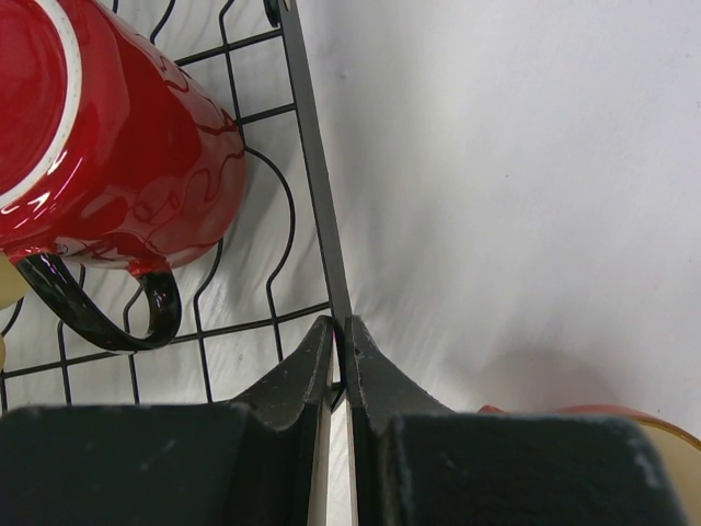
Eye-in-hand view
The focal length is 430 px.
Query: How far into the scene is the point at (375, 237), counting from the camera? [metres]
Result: Looks like 0.204 metres.
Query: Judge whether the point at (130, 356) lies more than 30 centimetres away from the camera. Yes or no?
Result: No
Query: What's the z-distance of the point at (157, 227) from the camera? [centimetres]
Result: It's roughly 14.6 centimetres from the lens.
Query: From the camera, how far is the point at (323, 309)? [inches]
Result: Depth: 8.1 inches.
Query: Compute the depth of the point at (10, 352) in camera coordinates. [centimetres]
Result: 23.3 centimetres, roughly.
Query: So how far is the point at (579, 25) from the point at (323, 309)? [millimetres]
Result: Around 175 millimetres.
